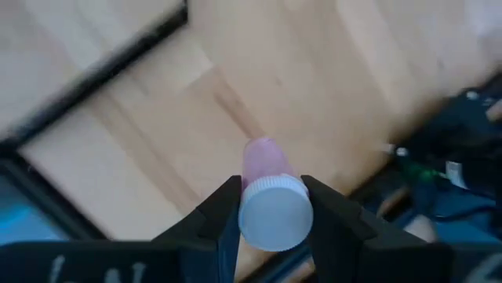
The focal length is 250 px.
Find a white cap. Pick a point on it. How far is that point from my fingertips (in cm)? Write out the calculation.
Where the fingertips would meet: pixel (276, 183), depth ~ 10.9 cm
White cap: pixel (274, 214), depth ~ 8.2 cm
Forward = object depth - fingertip depth = 8.2 - 10.9 = -2.7 cm
Right of the fingertips ~ -0.3 cm
Down from the fingertips ~ 0.5 cm
Straight-line distance = sqrt(forward**2 + right**2 + down**2) = sqrt((-2.7)**2 + (-0.3)**2 + 0.5**2) = 2.8 cm
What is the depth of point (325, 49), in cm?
26.7
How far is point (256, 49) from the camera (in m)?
0.254
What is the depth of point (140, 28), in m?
0.190
